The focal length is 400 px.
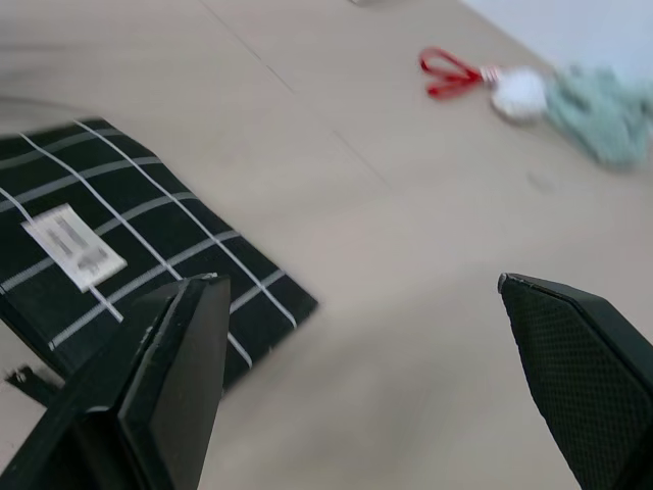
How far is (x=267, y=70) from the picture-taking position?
0.400 meters

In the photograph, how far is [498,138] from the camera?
0.420m

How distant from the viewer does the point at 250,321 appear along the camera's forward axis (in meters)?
0.221

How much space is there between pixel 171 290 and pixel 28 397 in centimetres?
17.1

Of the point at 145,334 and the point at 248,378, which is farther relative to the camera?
the point at 248,378

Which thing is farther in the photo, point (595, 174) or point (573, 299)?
point (595, 174)

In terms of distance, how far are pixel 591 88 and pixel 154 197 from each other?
0.458 m

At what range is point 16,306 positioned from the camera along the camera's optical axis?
0.187 m

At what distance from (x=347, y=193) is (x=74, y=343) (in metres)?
0.210

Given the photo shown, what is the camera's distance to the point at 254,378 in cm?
21.9

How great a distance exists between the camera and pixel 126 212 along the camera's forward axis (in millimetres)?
235

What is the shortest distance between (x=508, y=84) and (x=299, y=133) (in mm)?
248

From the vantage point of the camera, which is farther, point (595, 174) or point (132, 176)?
point (595, 174)

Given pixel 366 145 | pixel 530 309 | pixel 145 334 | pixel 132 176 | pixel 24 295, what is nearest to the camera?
pixel 145 334

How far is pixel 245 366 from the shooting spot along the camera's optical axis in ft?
0.680

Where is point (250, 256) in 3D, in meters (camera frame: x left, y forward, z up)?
(0.044, 0.248, -0.007)

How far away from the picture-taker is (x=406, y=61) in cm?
47.2

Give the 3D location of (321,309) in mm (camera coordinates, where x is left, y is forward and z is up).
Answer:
(0, 252, -40)

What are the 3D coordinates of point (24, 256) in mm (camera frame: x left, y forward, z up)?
(150, 201, -6)

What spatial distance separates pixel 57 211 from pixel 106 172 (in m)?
0.042

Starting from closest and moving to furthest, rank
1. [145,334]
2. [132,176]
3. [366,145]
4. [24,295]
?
[145,334] < [24,295] < [132,176] < [366,145]

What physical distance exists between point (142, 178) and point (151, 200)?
21mm

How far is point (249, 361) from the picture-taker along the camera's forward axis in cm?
20.9
